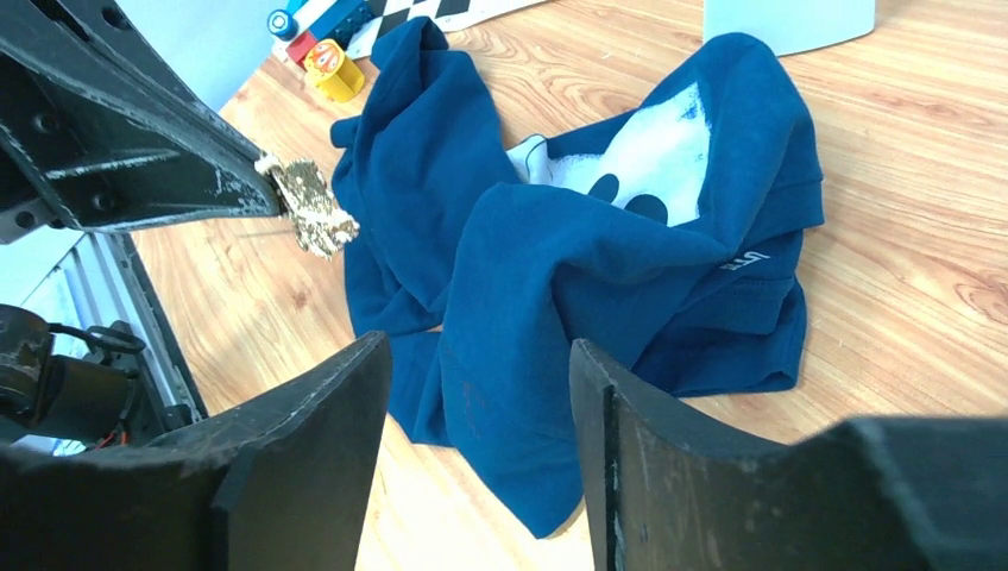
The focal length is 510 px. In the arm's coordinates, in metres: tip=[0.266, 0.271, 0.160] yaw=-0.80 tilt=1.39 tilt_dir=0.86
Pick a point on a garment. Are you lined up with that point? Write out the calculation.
Garment: pixel (572, 250)
Spot straight below the gripper: (560, 404)
Offset right in the image ≈ 0.023 m
Offset up in the image ≈ 0.040 m
Image right, in the arm's axes = (cos(yaw), sin(yaw)) = (cos(-0.80), sin(-0.80)) = (0.697, -0.717)
Image up, in the arm's axes = (-sin(yaw), cos(yaw)) = (0.717, 0.697)
Move = offset right × image right + offset up × image up = 0.023 × (0.697, -0.717) + 0.040 × (0.717, 0.697) = (0.045, 0.011) m
Target = tip + move = (0.266, 0.271) + (0.045, 0.011) = (0.311, 0.282) m
Length of the move = √(0.045² + 0.011²) = 0.046 m
Lined up (within 0.02 m)? 0.046 ≥ 0.02, so no
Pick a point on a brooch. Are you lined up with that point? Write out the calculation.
Brooch: pixel (312, 208)
Spot straight below the gripper: (560, 404)
Offset right in the image ≈ -0.050 m
Offset up in the image ≈ 0.046 m
Image right, in the arm's axes = (cos(yaw), sin(yaw)) = (cos(-0.80), sin(-0.80)) = (0.697, -0.717)
Image up, in the arm's axes = (-sin(yaw), cos(yaw)) = (0.717, 0.697)
Move = offset right × image right + offset up × image up = -0.050 × (0.697, -0.717) + 0.046 × (0.717, 0.697) = (-0.002, 0.068) m
Target = tip + move = (0.266, 0.271) + (-0.002, 0.068) = (0.264, 0.339) m
Length of the move = √((-0.002)² + 0.068²) = 0.068 m
Lined up (within 0.02 m)? 0.068 ≥ 0.02, so no
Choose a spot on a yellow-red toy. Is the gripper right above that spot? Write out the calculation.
Yellow-red toy: pixel (333, 71)
Spot straight below the gripper: (560, 404)
Offset right in the image ≈ -0.214 m
Offset up in the image ≈ 0.342 m
Image right, in the arm's axes = (cos(yaw), sin(yaw)) = (cos(-0.80), sin(-0.80)) = (0.697, -0.717)
Image up, in the arm's axes = (-sin(yaw), cos(yaw)) = (0.717, 0.697)
Move = offset right × image right + offset up × image up = -0.214 × (0.697, -0.717) + 0.342 × (0.717, 0.697) = (0.096, 0.392) m
Target = tip + move = (0.266, 0.271) + (0.096, 0.392) = (0.362, 0.663) m
Length of the move = √(0.096² + 0.392²) = 0.404 m
Lined up (within 0.02 m)? 0.404 ≥ 0.02, so no
